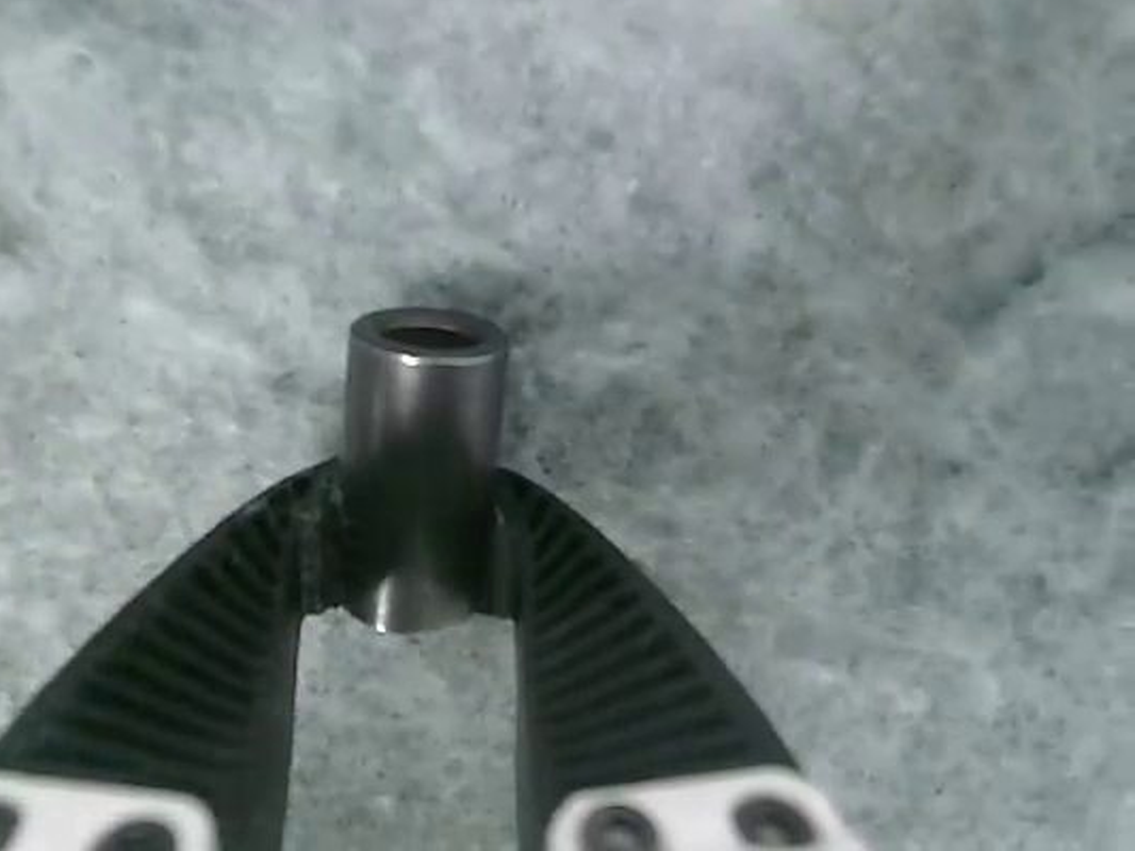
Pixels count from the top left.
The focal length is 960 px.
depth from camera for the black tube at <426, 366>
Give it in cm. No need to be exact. 10 centimetres
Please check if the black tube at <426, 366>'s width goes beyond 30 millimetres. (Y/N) N
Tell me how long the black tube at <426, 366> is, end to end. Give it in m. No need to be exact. 0.04 metres
